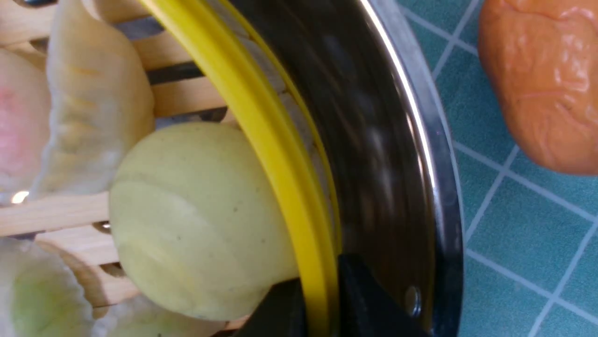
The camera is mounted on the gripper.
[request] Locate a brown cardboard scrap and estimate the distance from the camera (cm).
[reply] No brown cardboard scrap in this image.
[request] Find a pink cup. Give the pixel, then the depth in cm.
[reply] Not in the image.
[request] how far away is pixel <244, 237> from the camera in this shot
(Unit: cm)
[reply] 9.6
[request] How far is pixel <423, 132> from where the picture was taken? (Unit: cm)
[reply] 11.1
